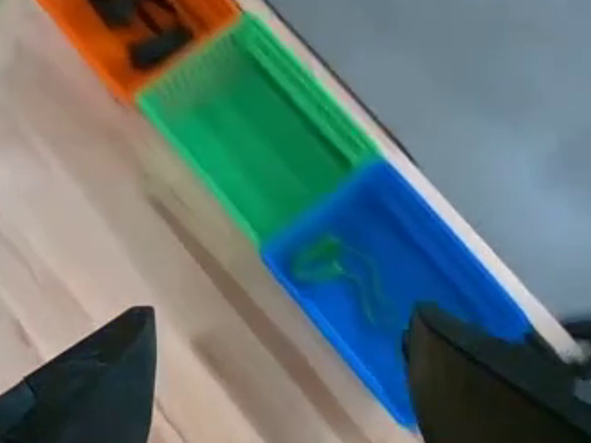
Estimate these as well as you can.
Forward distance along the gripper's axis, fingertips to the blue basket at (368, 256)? About 32 centimeters along the axis.
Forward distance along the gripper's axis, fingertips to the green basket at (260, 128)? About 38 centimeters along the axis.
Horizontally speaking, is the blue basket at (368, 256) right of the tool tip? Yep
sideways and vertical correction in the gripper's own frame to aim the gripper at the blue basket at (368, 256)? Shift 9 centimeters to the right and 12 centimeters down.
